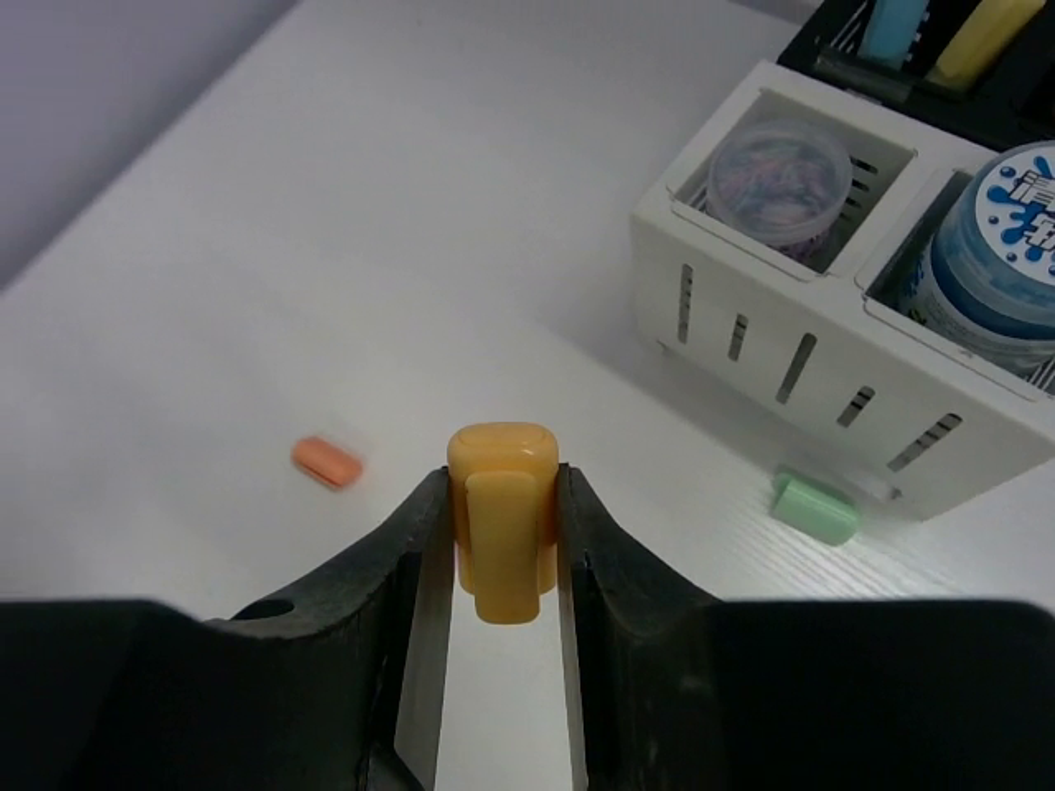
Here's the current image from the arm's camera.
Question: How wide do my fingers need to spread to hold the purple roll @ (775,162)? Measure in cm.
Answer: 6.1cm or so.

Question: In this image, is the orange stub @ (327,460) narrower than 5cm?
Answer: yes

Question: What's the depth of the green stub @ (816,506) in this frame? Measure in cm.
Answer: The camera is 33.4cm from the green stub @ (816,506).

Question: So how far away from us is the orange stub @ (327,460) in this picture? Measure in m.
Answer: Depth: 0.401m.

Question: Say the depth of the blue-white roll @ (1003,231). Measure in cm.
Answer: About 22.0cm from the camera.

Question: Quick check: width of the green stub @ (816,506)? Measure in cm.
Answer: About 2.7cm across.

